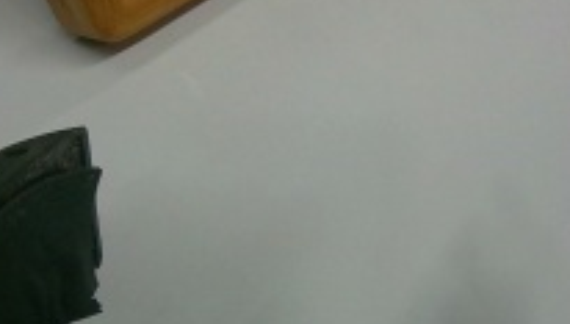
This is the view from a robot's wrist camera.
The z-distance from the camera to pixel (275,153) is 16.7 cm.
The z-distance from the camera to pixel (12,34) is 18.4 cm.
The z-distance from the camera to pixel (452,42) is 20.8 cm.
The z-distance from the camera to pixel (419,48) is 20.4 cm.
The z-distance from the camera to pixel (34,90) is 17.2 cm.
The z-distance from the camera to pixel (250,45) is 19.4 cm.
